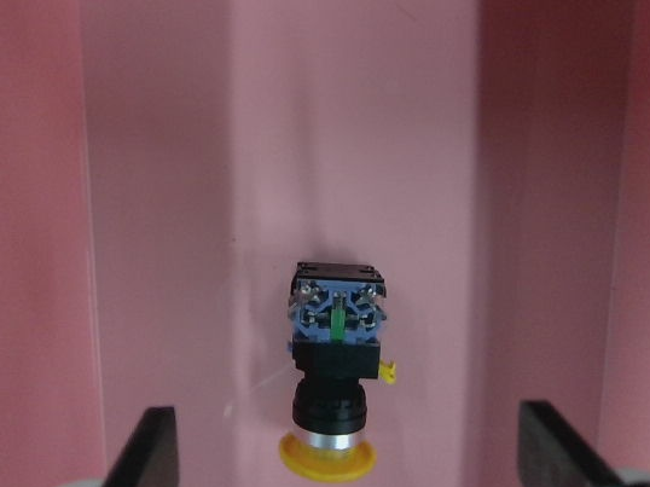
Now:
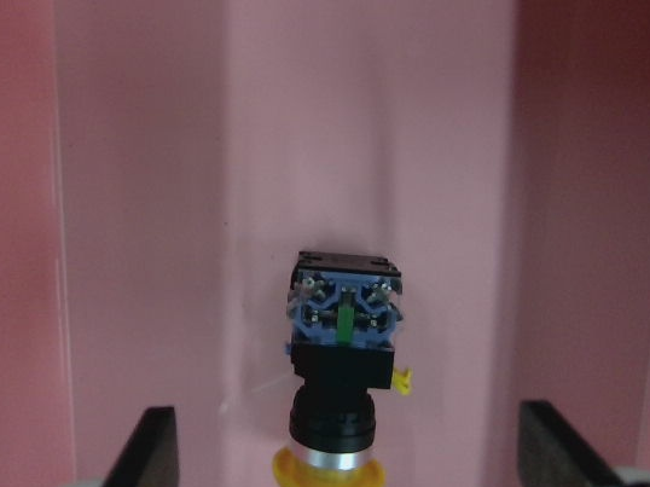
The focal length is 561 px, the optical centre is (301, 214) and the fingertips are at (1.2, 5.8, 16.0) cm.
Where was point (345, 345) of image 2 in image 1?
[339, 342]
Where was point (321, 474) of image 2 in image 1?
[321, 453]
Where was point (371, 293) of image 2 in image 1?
[359, 297]
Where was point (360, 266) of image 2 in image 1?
[350, 274]
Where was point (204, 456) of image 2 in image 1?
[219, 442]
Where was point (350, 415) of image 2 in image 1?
[344, 401]
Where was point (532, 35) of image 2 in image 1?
[493, 71]
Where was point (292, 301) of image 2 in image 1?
[293, 306]
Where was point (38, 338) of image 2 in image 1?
[74, 342]
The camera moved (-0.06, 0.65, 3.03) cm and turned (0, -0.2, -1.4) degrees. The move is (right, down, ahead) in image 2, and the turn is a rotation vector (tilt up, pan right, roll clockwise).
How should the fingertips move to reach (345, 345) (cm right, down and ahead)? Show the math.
In image 1: (339, 342)
Lens distortion: small
Without the rotation = (339, 342) rotated by (0, 0.2, 1.4) degrees = (338, 343)
Shift in x = 338 - 345 = -7 px, too small to triangulate
Depth: about 17.4 cm
Right of the camera = (x - centre x) * depth / focal length = (345 - 301) * 17.4 / 561 = 1.4 cm
Down from the camera = (y - centre y) * depth / focal length = (345 - 214) * 17.4 / 561 = 4.1 cm
From the fingertips = (right, down, depth) - fingertips = (1.4, 4.1, 17.4) - (1.2, 5.8, 16.0) = (0.2, -1.7, 1.4) cm
Would the fingertips close on that exact spot? no
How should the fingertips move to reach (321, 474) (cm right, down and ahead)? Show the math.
In image 1: (321, 453)
Lens distortion: small
Without the rotation = (321, 453) rotated by (0, 0.2, 1.4) degrees = (317, 453)
Shift in y = 453 - 474 = -21 px
Pixels from centre = 453 - 214 = 239 px
Depth = (focal length * move down - pixels from centre * move ahead) / shift = (561 * 0.65 - 239 * 3.03) / (-21) = (364.65 - 724.17) / (-21) = -359.52 / (-21) = 17.1 cm
Right of the camera = (x - centre x) * depth / focal length = (321 - 301) * 17.1 / 561 = 0.6 cm
Down from the camera = (y - centre y) * depth / focal length = (474 - 214) * 17.1 / 561 = 7.9 cm
From the fingertips = (right, down, depth) - fingertips = (0.6, 7.9, 17.1) - (1.2, 5.8, 16.0) = (-0.6, 2.1, 1.1) cm
Would the fingertips close on that exact spot? no
